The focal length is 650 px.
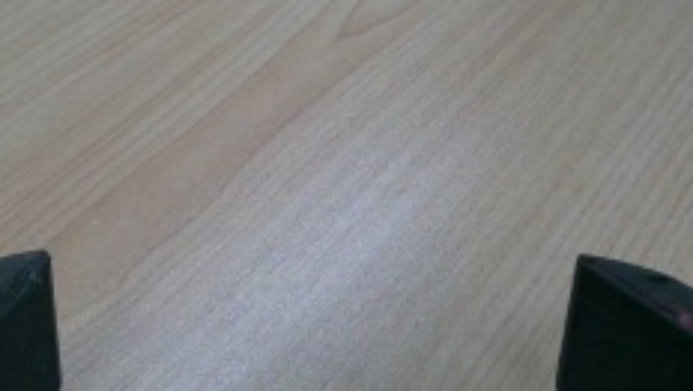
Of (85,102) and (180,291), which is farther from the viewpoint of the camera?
(85,102)

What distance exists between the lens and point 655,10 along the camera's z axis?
0.651 feet

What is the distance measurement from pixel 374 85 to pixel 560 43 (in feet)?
0.171

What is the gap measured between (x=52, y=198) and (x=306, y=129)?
0.065m

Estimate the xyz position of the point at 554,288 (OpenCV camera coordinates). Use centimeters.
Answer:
(4.1, 1.9, 13.7)

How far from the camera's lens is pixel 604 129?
0.548 feet

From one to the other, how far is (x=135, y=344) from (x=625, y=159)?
11.8 cm

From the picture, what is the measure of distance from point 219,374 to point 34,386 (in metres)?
0.044

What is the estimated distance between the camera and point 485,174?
157mm

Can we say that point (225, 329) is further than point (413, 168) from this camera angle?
No

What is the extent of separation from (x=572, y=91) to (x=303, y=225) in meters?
0.079

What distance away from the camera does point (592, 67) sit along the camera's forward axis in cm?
18.2

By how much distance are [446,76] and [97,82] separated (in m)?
0.096

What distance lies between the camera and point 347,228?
0.146m

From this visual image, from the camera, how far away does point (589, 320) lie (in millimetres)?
93

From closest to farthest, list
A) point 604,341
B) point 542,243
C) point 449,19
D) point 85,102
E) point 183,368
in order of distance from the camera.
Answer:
point 604,341, point 183,368, point 542,243, point 85,102, point 449,19

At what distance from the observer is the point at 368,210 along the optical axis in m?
0.149

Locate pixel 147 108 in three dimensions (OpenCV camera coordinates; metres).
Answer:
(-0.053, -0.023, 0.171)

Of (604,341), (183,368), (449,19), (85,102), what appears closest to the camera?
(604,341)

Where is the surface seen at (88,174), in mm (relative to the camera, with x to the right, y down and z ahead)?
(-64, -5, 155)

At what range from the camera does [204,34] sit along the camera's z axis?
0.192 metres

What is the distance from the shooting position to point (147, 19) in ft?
0.647
